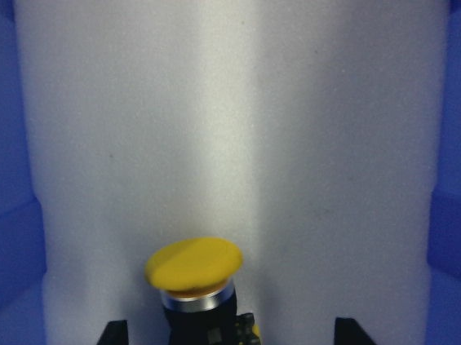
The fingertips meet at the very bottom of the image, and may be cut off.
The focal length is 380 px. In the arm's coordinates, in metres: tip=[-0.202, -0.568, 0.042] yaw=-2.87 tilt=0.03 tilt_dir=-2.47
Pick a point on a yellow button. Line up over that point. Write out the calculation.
Yellow button: at (193, 264)
Where the gripper would land: (229, 332)
Error right in the picture ~ -0.015 m
Error up in the picture ~ 0.033 m
Picture right, in the arm's axes = (cos(yaw), sin(yaw)) = (cos(-2.87), sin(-2.87)) = (-0.963, -0.268)
Picture up, in the arm's axes = (-sin(yaw), cos(yaw)) = (0.268, -0.963)
Move = error right * picture right + error up * picture up = -0.015 * (-0.963, -0.268) + 0.033 * (0.268, -0.963) = (0.023, -0.028) m
Goal = tip + move = (-0.202, -0.568) + (0.023, -0.028) = (-0.179, -0.596) m
Distance to move = sqrt(0.023**2 + (-0.028)**2) = 0.036 m
Lined up to begin with (within 0.02 m)? 0.036 >= 0.02, so no
